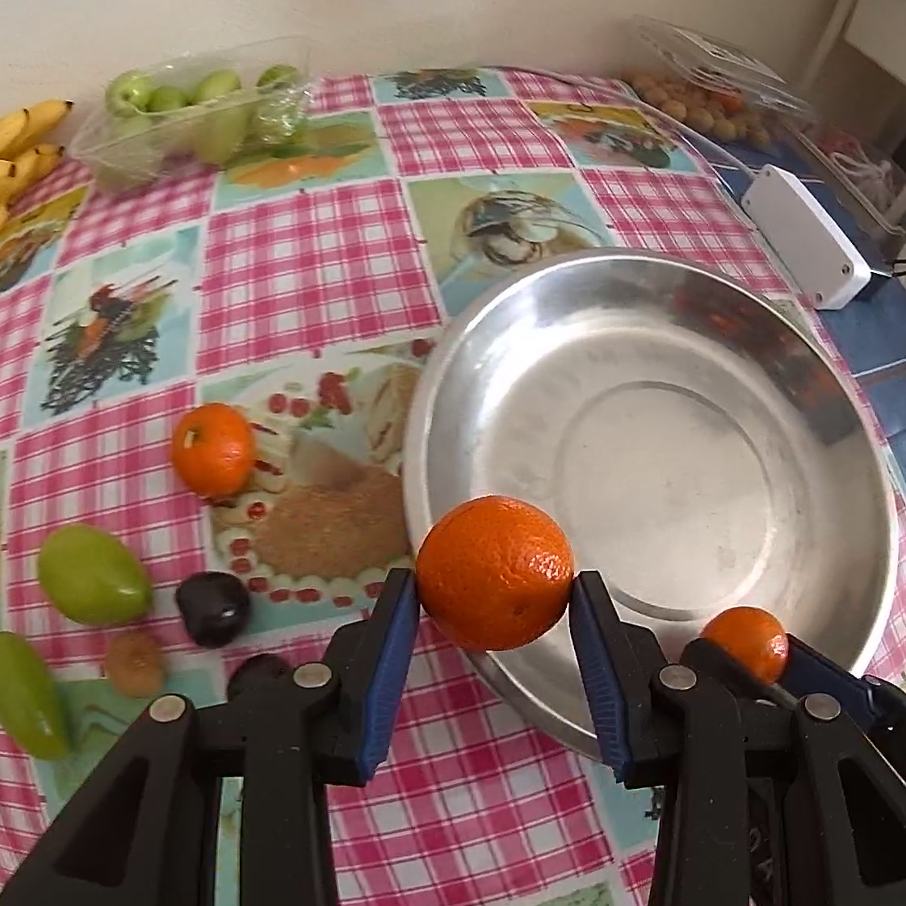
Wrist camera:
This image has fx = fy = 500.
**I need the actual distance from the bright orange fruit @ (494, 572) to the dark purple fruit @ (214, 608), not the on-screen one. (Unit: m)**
Around 0.107 meters.

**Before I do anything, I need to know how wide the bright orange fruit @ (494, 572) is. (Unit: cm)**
About 3.8 centimeters.

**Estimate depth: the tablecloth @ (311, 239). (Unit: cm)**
About 24.6 centimeters from the camera.

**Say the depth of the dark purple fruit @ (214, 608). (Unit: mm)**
Depth: 147 millimeters.

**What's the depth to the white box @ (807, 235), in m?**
Roughly 0.272 meters from the viewpoint.

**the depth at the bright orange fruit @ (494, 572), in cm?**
Roughly 10.9 centimeters.

